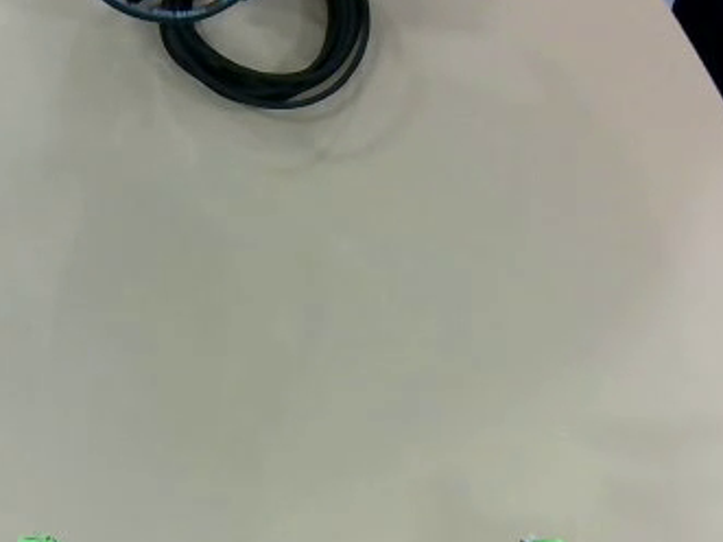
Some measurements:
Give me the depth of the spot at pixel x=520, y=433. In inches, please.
roughly 18.1 inches

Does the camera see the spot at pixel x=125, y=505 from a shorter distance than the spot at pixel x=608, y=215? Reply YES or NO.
YES

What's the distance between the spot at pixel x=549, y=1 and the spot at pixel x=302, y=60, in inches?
roughly 6.9 inches

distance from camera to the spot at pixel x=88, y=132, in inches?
roughly 17.5 inches

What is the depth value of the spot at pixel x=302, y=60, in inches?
roughly 18.6 inches

